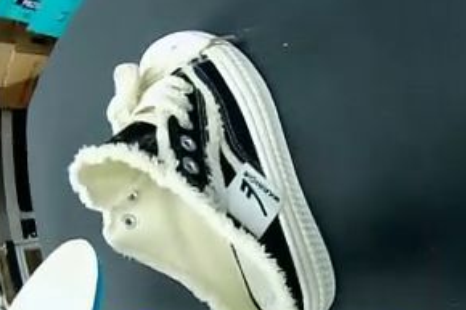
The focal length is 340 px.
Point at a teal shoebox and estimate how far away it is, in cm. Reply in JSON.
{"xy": [42, 2], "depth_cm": 114.0}
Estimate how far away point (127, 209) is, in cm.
21.7
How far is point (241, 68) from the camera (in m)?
0.239
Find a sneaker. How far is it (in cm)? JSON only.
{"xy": [193, 185], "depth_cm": 17.1}
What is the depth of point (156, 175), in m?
0.163
